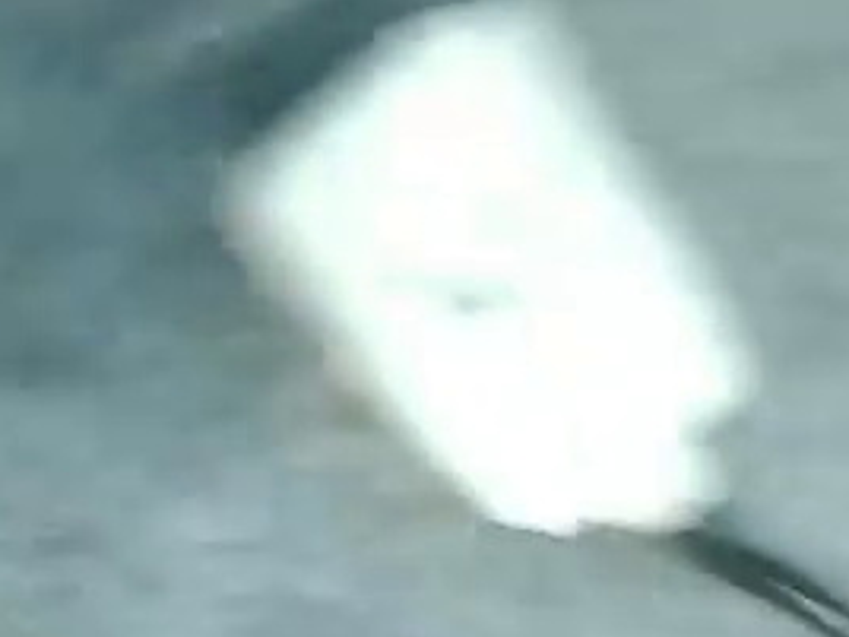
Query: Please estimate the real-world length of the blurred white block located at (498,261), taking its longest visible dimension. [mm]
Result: approximately 67mm
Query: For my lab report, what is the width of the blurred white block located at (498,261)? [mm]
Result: approximately 41mm
